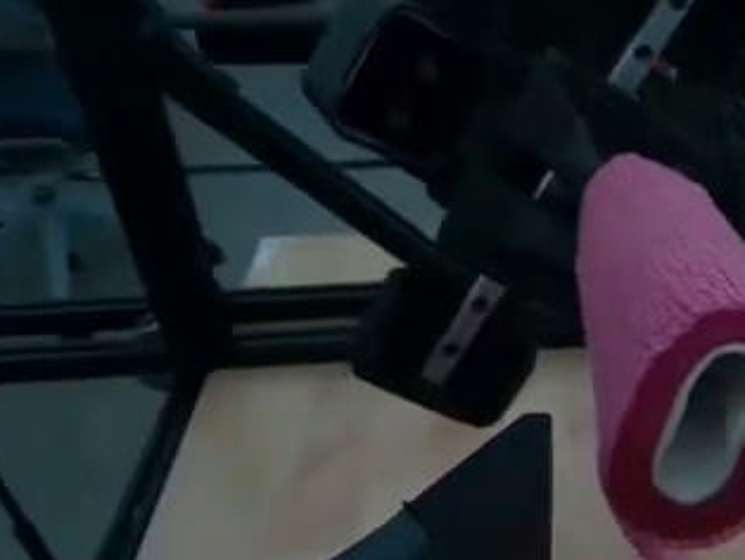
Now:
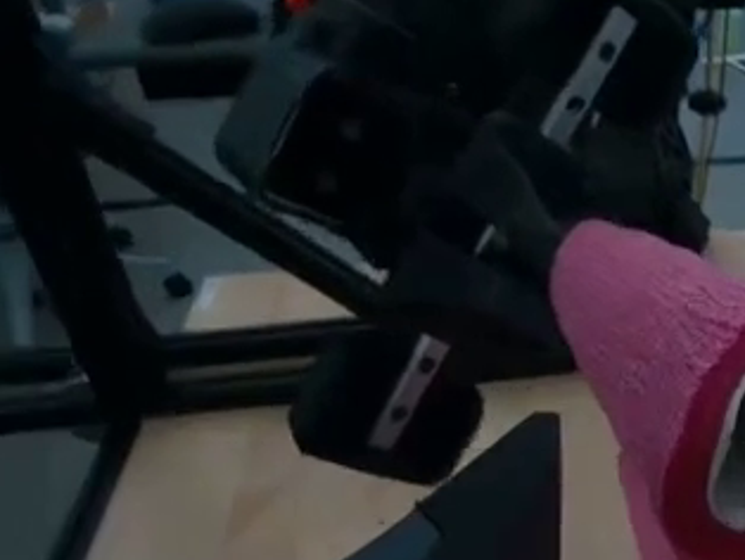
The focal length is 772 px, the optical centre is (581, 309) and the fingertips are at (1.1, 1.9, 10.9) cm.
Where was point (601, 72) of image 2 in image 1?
[672, 20]
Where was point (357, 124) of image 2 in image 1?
[431, 62]
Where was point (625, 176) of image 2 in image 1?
[692, 139]
